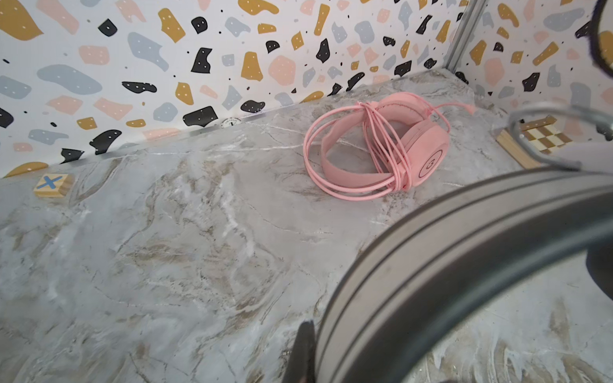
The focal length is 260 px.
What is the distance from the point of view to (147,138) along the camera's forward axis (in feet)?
1.623

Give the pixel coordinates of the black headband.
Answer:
(487, 227)

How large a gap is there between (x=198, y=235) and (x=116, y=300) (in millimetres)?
106

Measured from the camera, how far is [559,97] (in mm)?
533

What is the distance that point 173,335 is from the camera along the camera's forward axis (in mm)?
303

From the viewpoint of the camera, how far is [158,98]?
1.505 feet

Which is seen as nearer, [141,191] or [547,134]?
[141,191]

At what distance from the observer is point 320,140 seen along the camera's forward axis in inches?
19.40

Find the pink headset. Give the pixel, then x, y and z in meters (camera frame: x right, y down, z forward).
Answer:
(426, 145), at (0.173, -0.061, 0.369)

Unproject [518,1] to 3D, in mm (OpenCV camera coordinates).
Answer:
(471, -393, 547)

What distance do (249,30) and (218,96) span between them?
12.3 centimetres

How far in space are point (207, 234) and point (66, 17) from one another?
0.976 feet

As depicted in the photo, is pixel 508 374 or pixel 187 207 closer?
pixel 508 374

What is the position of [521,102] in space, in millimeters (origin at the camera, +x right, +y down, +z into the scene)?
(522, -203, 601)

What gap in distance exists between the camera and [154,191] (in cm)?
41.3

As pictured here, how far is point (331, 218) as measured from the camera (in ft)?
1.297

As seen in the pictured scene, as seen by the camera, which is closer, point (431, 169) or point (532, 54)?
point (431, 169)

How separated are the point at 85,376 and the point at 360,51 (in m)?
0.638

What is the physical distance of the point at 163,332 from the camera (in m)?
0.305
